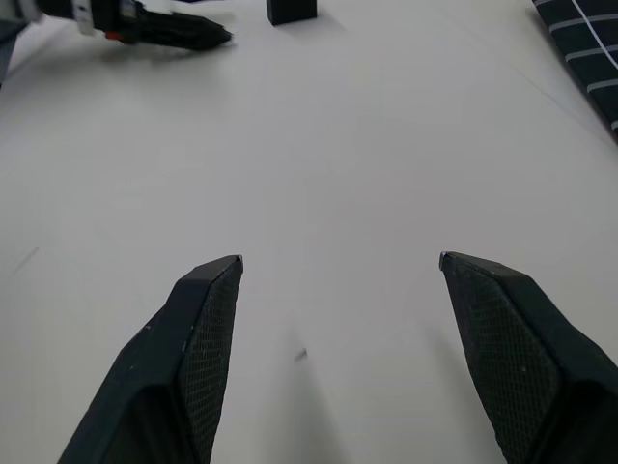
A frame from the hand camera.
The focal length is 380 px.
depth at the surface at [516, 324] (inches): 2.6
the surface at [538, 39] distance from the surface at [583, 98] (inches): 3.4
the surface at [516, 324] to the surface at [111, 64] straight line (inches): 14.8
the surface at [111, 64] camera distance (inches): 13.1
